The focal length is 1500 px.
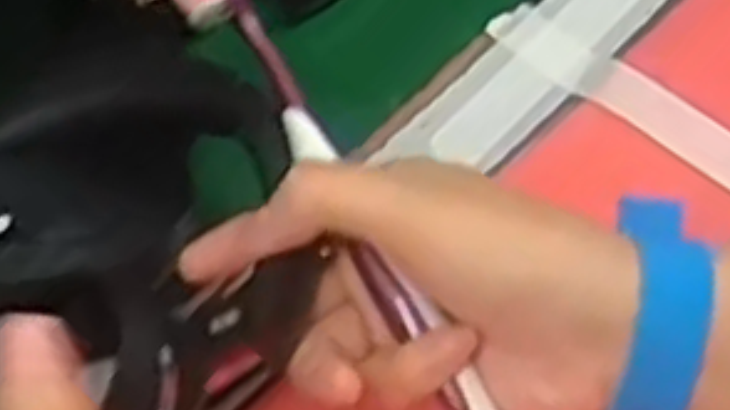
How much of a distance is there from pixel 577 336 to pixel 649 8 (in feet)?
0.674

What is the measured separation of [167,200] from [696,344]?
197mm

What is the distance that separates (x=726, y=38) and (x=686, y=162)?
5.6cm

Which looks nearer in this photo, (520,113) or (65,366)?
(65,366)

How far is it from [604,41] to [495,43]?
0.040 metres

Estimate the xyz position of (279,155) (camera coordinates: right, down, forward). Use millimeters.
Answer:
(-25, -15, 443)

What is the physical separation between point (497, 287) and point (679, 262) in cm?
4.9

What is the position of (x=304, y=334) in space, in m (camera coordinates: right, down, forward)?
(-0.017, 0.036, 0.422)

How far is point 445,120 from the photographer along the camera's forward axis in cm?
54.6

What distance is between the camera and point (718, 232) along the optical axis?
0.504m

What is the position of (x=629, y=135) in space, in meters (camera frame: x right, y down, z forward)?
(0.092, -0.024, 0.523)

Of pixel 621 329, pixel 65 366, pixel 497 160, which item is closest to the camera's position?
pixel 65 366

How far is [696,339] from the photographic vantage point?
400mm

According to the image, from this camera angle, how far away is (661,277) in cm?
40.0

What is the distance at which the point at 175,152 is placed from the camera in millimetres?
510

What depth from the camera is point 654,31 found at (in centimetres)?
55.3

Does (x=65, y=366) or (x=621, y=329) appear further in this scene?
(x=621, y=329)

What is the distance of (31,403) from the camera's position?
1.129 ft

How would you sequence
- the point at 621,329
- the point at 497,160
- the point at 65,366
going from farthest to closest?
the point at 497,160 > the point at 621,329 > the point at 65,366

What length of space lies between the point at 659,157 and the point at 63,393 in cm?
24.9

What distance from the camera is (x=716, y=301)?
40.0 cm

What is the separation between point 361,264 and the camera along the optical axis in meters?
0.431
